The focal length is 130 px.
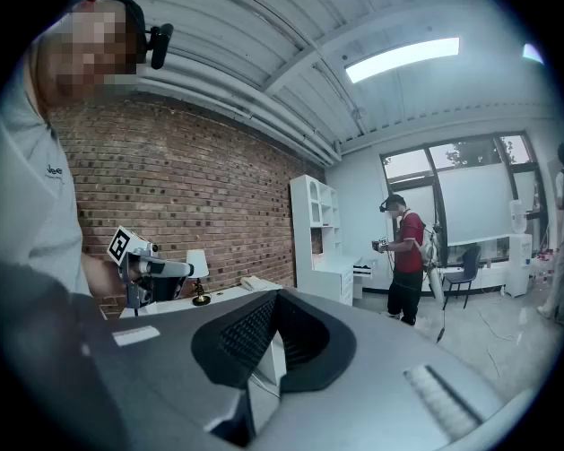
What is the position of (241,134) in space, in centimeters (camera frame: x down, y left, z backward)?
(-103.8, 46.1, -134.8)

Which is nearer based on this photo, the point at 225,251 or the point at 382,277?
the point at 225,251

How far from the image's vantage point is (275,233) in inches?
62.79

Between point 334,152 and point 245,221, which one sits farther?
point 334,152

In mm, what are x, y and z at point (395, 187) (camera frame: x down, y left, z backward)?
(-696, -2112, -2036)

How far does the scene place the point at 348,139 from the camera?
2.25 m

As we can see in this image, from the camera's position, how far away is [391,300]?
50.34 inches

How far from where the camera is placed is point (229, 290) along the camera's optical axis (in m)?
1.06

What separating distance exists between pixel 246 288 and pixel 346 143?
9.668 feet

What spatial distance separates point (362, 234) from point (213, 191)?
2420 millimetres

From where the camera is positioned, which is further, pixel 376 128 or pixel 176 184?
pixel 376 128

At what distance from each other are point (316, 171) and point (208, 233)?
2214mm

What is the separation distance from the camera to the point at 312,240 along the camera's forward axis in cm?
213.4

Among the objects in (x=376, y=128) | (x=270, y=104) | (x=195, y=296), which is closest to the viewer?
(x=195, y=296)

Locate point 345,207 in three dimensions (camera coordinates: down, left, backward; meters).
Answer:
(-0.346, -1.231, -2.471)

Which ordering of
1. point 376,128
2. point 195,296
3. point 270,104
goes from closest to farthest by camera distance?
point 195,296 → point 270,104 → point 376,128

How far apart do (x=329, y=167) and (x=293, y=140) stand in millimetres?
1211

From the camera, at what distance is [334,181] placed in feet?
8.60

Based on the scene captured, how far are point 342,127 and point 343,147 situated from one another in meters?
0.45

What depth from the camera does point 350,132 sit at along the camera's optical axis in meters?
2.04

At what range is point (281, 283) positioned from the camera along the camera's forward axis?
1589mm

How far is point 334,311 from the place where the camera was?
74 millimetres

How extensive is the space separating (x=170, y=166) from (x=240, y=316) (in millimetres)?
1281
